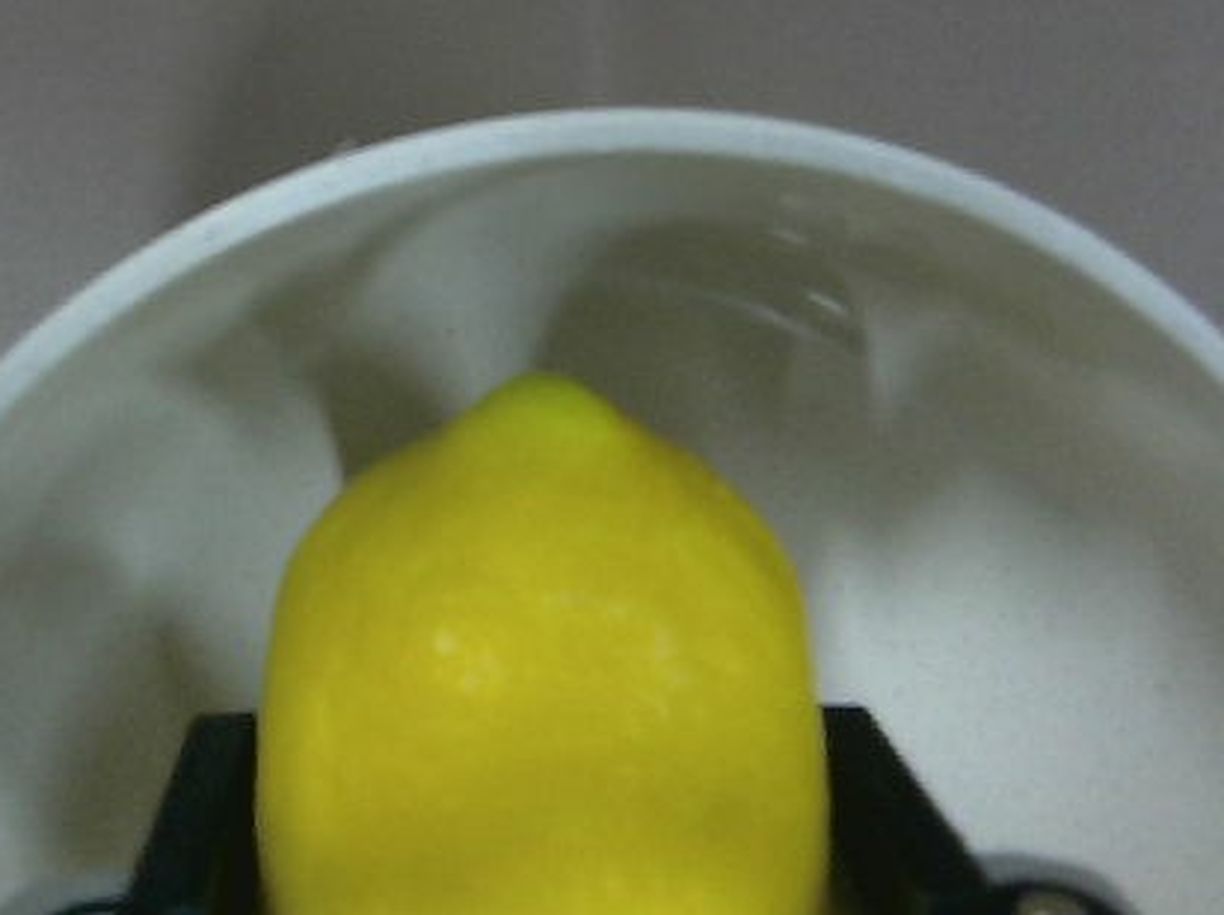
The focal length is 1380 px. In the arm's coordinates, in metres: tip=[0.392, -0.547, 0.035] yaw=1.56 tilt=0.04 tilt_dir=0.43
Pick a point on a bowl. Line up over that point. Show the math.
Bowl: at (1080, 549)
Going straight down, the gripper lands at: (525, 777)
Offset right in the image ≈ 0.081 m
Offset up in the image ≈ 0.015 m
Image right, in the arm's axes = (cos(yaw), sin(yaw)) = (cos(1.56), sin(1.56)) = (0.011, 1.000)
Image up, in the arm's axes = (-sin(yaw), cos(yaw)) = (-1.000, 0.011)
Move = offset right × image right + offset up × image up = 0.081 × (0.011, 1.000) + 0.015 × (-1.000, 0.011) = (-0.014, 0.081) m
Goal = tip + move = (0.392, -0.547) + (-0.014, 0.081) = (0.378, -0.466) m
Length of the move = √((-0.014)² + 0.081²) = 0.082 m
Lined up to begin with (within 0.02 m)? 0.082 ≥ 0.02, so no
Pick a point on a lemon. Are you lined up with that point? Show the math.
Lemon: at (546, 756)
Going straight down, the gripper lands at: (525, 777)
Offset right in the image ≈ 0.000 m
Offset up in the image ≈ 0.020 m
Image right, in the arm's axes = (cos(yaw), sin(yaw)) = (cos(1.56), sin(1.56)) = (0.011, 1.000)
Image up, in the arm's axes = (-sin(yaw), cos(yaw)) = (-1.000, 0.011)
Move = offset right × image right + offset up × image up = 0.000 × (0.011, 1.000) + 0.020 × (-1.000, 0.011) = (-0.020, 0.000) m
Goal = tip + move = (0.392, -0.547) + (-0.020, 0.000) = (0.372, -0.547) m
Length of the move = √((-0.020)² + 0.000²) = 0.02000 m
Lined up (within 0.02 m)? 0.02000 ≥ 0.02, so no
